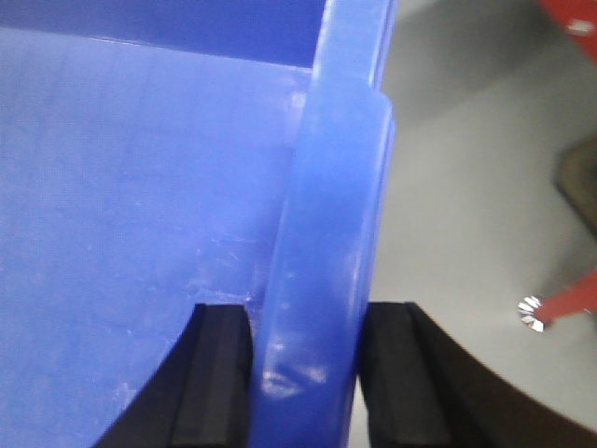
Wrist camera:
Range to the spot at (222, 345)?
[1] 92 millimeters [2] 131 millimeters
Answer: [1] 92 millimeters
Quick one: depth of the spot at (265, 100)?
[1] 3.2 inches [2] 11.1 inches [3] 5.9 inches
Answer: [2] 11.1 inches
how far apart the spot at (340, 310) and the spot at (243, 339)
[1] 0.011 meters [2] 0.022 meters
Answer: [2] 0.022 meters
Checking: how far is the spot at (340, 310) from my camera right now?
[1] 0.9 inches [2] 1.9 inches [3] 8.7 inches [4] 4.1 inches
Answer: [4] 4.1 inches
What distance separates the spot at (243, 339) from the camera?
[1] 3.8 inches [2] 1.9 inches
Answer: [1] 3.8 inches
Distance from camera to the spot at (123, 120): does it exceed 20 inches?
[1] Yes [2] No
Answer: [2] No
